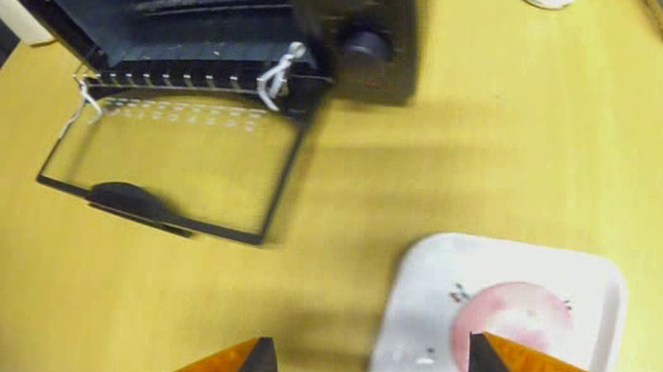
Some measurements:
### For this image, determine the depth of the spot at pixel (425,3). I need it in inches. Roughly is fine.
10

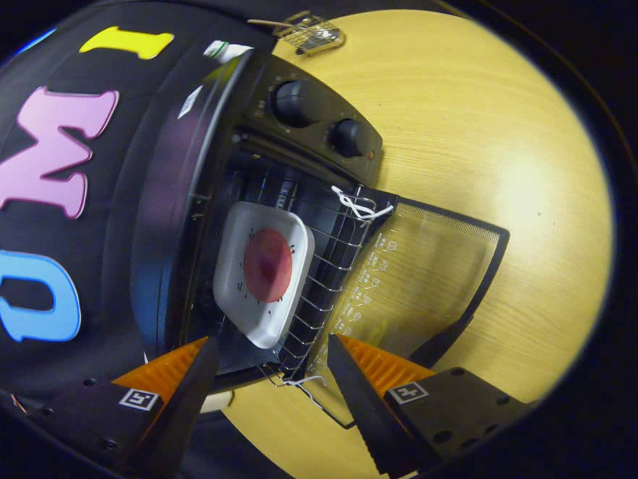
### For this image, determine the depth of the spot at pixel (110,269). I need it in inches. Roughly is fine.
16

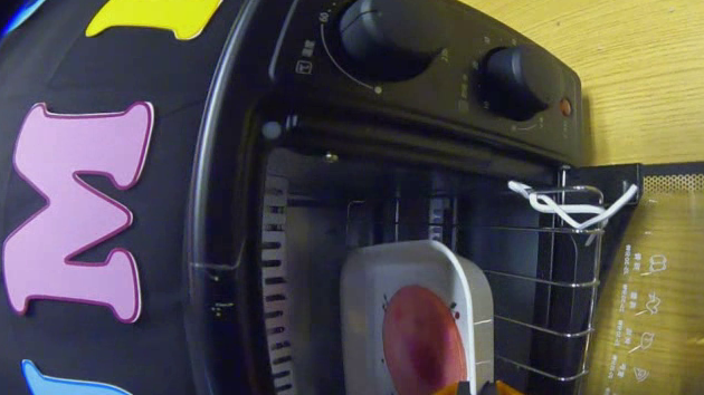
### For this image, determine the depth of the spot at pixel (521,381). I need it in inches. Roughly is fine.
6

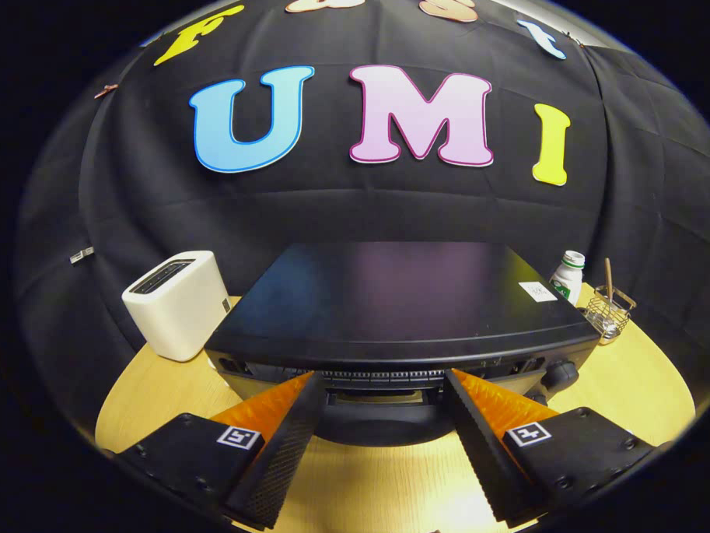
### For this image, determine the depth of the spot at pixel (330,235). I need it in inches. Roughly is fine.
24

